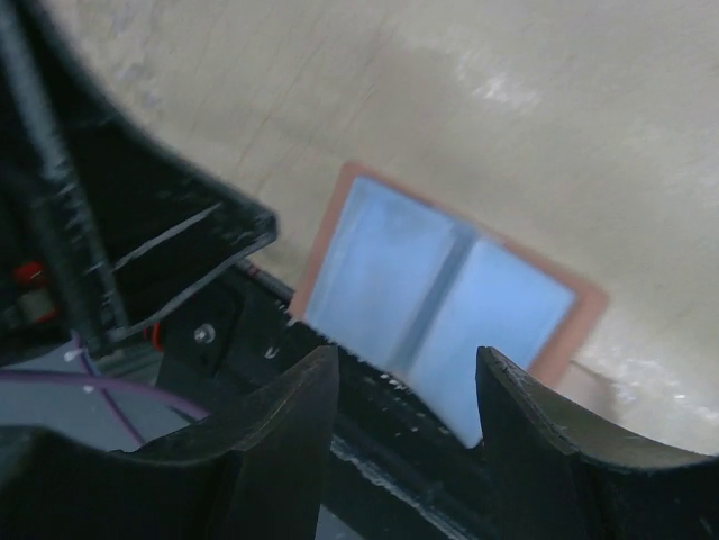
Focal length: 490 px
point <60, 167> camera distance = 13.2 cm
point <683, 45> / point <200, 457> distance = 24.3 cm
measured distance point <193, 305> to point <60, 167> = 22.9 cm
point <193, 305> depth (from camera) = 35.1 cm
distance camera to point <669, 136> = 20.6 cm
farther one between point <683, 45> and point <303, 101> = point <303, 101>
